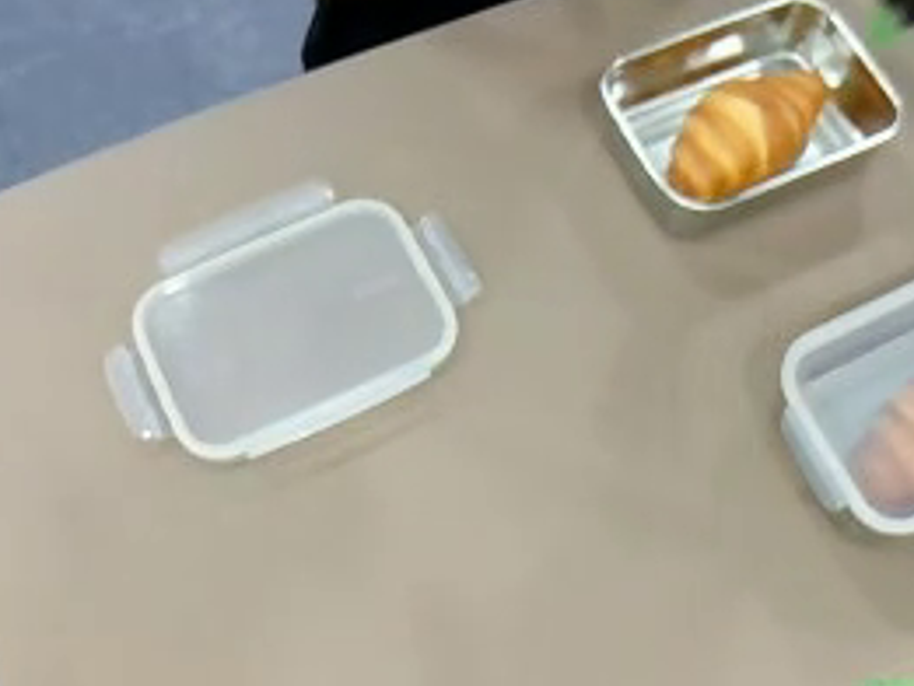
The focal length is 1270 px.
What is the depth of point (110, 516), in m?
0.736
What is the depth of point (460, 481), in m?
0.750
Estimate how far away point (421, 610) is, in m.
0.720
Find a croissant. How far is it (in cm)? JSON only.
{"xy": [747, 131], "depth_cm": 79.7}
